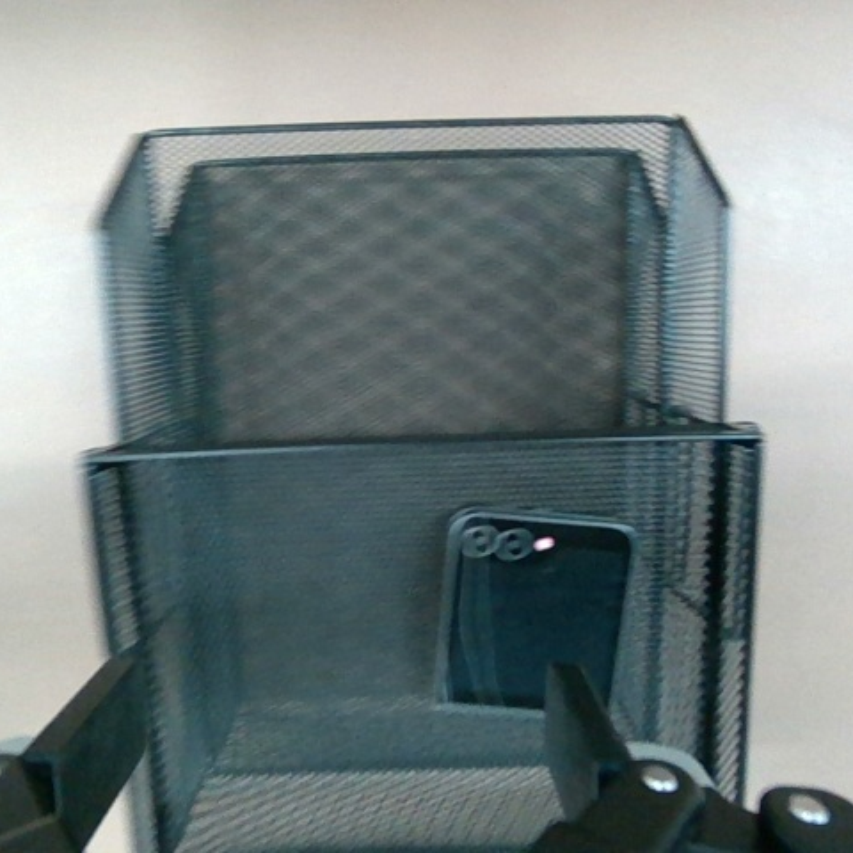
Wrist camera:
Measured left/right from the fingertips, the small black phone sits 67 millimeters to the right.
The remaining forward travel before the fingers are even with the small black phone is 104 millimeters.
